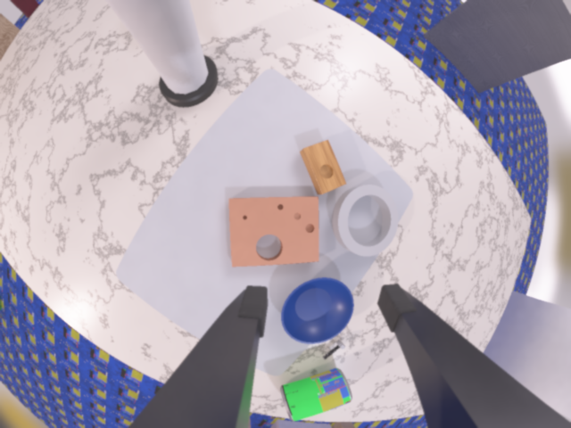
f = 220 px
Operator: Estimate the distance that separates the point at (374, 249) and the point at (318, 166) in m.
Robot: 0.148 m
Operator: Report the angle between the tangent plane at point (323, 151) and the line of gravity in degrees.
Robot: 90 degrees
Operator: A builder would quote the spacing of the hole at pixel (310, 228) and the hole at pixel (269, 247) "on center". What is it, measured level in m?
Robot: 0.061 m
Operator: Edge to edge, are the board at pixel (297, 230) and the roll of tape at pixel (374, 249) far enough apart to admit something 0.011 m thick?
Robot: Yep
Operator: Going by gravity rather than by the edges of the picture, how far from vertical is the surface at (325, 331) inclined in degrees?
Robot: 36 degrees
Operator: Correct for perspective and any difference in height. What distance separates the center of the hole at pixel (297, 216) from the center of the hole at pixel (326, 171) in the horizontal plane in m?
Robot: 0.073 m
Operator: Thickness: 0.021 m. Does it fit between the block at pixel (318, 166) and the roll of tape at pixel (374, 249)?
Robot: Nope
